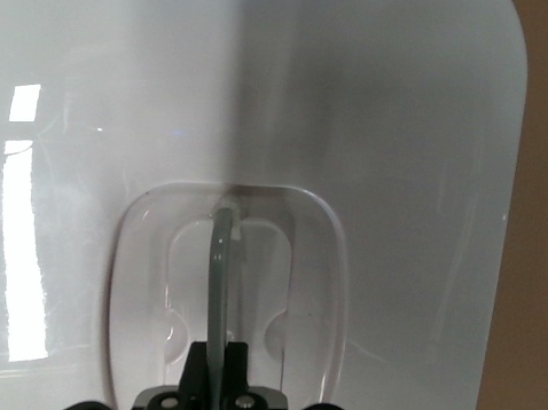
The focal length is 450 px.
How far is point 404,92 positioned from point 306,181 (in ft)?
0.216

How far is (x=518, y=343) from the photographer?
0.351 metres

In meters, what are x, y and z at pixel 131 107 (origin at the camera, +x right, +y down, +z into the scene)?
(-0.066, -0.045, 0.200)

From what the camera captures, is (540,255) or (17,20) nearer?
(17,20)

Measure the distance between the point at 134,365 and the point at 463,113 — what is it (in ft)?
0.694

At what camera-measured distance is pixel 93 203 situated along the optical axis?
0.204m

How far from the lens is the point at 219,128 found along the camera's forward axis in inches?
8.21

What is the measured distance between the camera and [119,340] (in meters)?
0.214

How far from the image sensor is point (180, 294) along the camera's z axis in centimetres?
20.9

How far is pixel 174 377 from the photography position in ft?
0.706

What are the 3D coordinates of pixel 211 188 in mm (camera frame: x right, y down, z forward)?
(-30, -8, 214)

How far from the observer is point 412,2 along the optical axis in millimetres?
218

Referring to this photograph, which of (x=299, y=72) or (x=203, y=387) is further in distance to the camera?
(x=299, y=72)

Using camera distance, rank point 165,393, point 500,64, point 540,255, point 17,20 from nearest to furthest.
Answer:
point 165,393
point 17,20
point 500,64
point 540,255

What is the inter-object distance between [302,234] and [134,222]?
0.083 meters

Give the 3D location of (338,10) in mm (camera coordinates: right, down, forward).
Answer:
(30, -91, 210)

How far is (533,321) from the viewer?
1.142 ft

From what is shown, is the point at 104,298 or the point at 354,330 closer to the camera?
the point at 104,298

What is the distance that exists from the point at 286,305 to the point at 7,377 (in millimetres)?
142

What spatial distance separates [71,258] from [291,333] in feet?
0.382

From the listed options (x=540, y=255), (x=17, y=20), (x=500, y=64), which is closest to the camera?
(x=17, y=20)

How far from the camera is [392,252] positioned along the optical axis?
24.2cm

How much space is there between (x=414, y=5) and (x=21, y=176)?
0.204m
